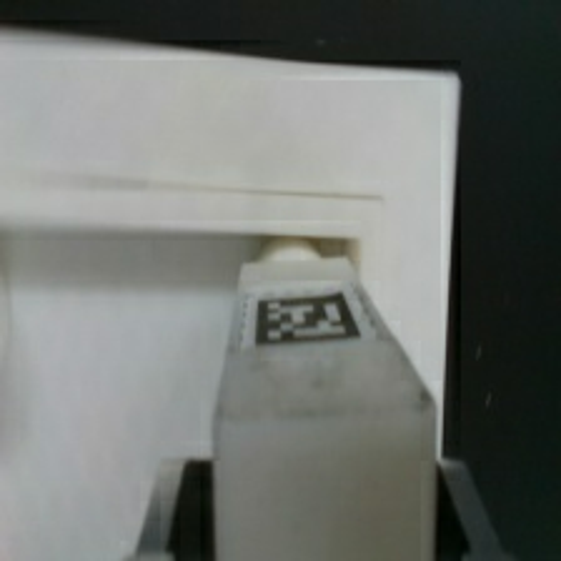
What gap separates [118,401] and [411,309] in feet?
0.34

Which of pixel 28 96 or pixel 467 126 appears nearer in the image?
pixel 28 96

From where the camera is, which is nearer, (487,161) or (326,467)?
(326,467)

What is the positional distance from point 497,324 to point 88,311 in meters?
0.15

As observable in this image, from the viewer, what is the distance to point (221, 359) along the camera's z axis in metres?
0.15

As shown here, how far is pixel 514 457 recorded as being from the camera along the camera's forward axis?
0.15 m

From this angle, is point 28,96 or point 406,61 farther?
point 406,61

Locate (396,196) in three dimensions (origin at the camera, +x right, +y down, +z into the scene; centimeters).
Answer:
(3.3, -1.3, 11.5)

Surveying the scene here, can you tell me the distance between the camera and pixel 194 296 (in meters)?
0.14

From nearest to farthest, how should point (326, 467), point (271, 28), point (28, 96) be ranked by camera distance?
1. point (326, 467)
2. point (28, 96)
3. point (271, 28)

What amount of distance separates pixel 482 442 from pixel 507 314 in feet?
0.10

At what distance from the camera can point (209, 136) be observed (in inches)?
4.40

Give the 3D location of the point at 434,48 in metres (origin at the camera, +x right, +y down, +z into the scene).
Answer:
(0.052, -0.045, 0.139)

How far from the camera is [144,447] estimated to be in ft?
0.49

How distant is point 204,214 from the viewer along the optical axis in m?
0.11

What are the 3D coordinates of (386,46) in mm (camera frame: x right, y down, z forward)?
(36, -45, 138)

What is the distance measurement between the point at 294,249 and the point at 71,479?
9.9 cm

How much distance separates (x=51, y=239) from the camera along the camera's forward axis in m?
0.14

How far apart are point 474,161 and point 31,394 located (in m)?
0.17

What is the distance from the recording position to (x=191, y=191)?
113mm

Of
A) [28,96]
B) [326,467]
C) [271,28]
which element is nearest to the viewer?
[326,467]

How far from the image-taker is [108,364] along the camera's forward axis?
0.474ft

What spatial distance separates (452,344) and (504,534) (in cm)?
5.1
